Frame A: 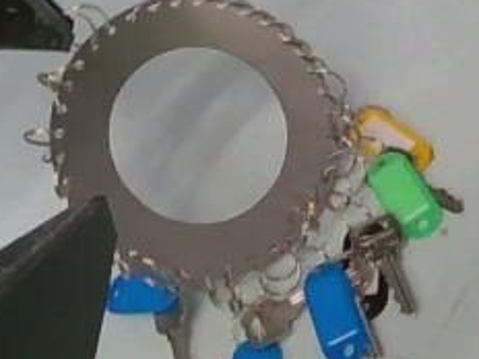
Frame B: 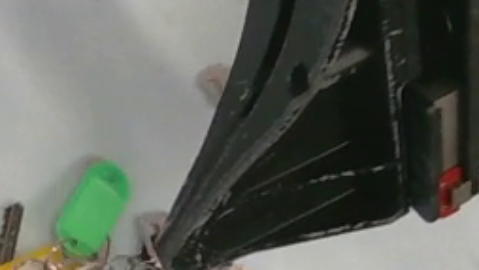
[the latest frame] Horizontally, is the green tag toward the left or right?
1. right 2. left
2
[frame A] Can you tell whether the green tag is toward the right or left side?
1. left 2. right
2
